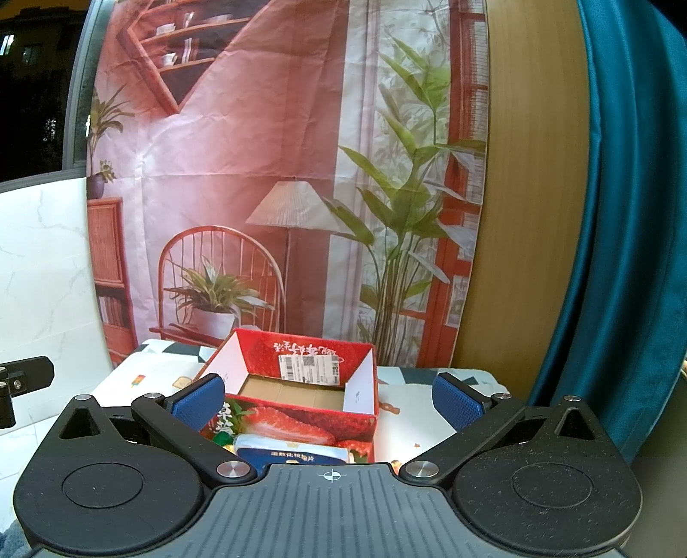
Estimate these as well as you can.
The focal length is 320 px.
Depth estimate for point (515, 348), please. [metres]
~0.82 m.
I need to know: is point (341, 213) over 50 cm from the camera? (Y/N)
Y.
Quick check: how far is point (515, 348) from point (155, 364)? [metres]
~1.00 m.
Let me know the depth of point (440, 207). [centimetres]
~80 cm.
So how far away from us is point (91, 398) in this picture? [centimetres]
~7 cm.
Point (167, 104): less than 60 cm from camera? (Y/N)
N.
